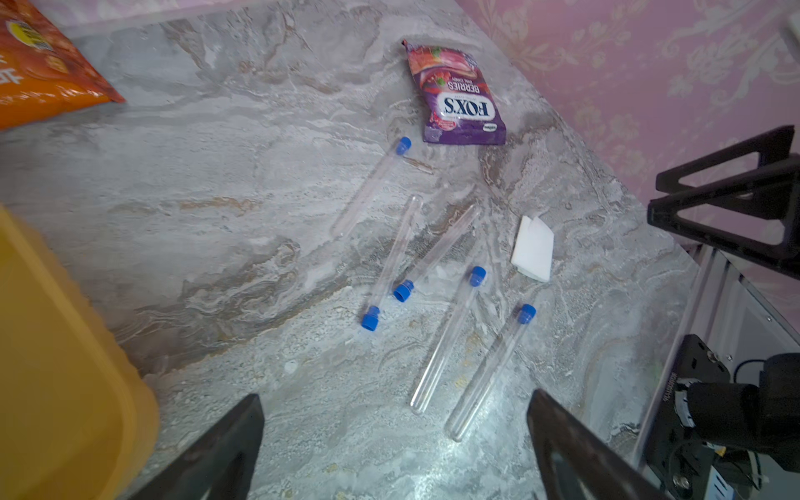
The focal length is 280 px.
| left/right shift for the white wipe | right 17.7 centimeters |
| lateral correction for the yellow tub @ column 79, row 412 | left 22.1 centimeters |
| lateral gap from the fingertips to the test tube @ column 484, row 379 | right 9.2 centimeters |
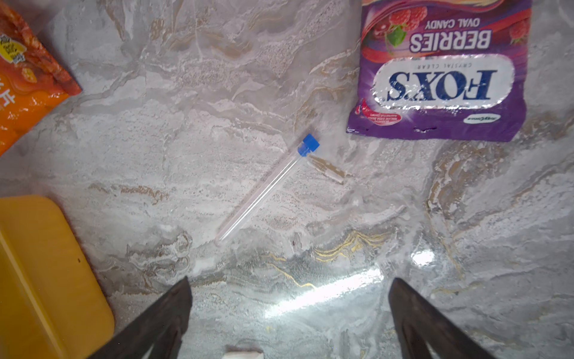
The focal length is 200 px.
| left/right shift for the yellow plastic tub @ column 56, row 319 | left 26.1 centimeters |
